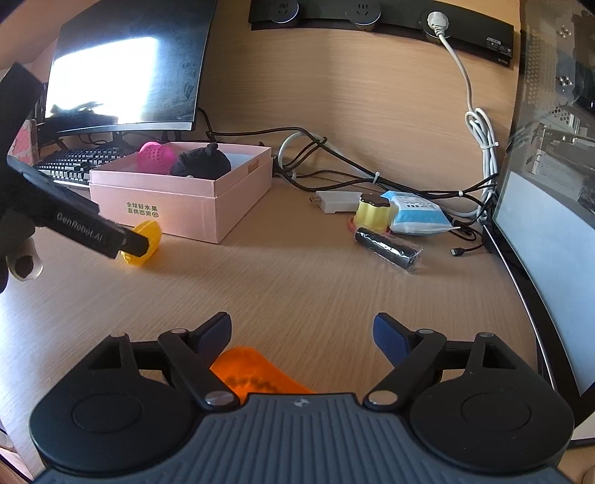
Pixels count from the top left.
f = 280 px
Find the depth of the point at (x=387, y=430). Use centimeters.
5 cm.
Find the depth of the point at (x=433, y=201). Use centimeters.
44 cm.
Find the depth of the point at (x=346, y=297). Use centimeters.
23 cm.
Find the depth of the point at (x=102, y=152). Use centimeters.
46 cm.
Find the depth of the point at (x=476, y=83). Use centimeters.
33 cm.
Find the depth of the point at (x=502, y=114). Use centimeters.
34 cm.
